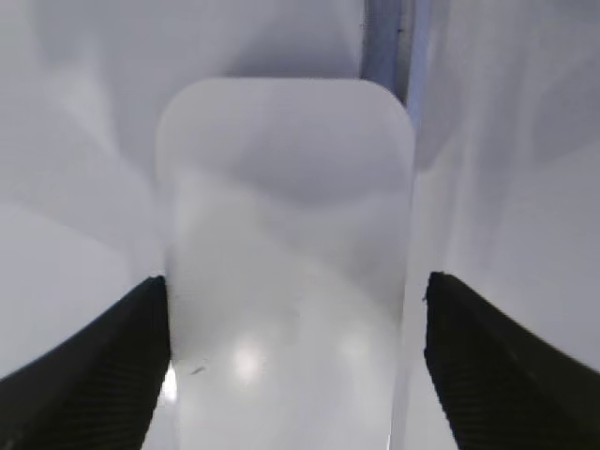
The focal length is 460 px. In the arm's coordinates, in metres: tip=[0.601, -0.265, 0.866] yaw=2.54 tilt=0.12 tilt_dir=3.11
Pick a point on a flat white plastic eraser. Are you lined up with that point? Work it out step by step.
Flat white plastic eraser: at (286, 272)
Where the gripper would land: (297, 304)
Offset right in the image ≈ -0.004 m
Offset up in the image ≈ 0.011 m
Image right, in the arm's axes = (cos(yaw), sin(yaw)) = (cos(2.54), sin(2.54)) = (-0.824, 0.566)
Image up, in the arm's axes = (-sin(yaw), cos(yaw)) = (-0.566, -0.824)
Move = offset right × image right + offset up × image up = -0.004 × (-0.824, 0.566) + 0.011 × (-0.566, -0.824) = (-0.003, -0.011) m
New position = tip + move = (0.601, -0.265) + (-0.003, -0.011) = (0.598, -0.276) m
Distance to move = √((-0.003)² + (-0.011)²) = 0.011 m
Lined up (within 0.02 m)? 0.011 < 0.02, so yes
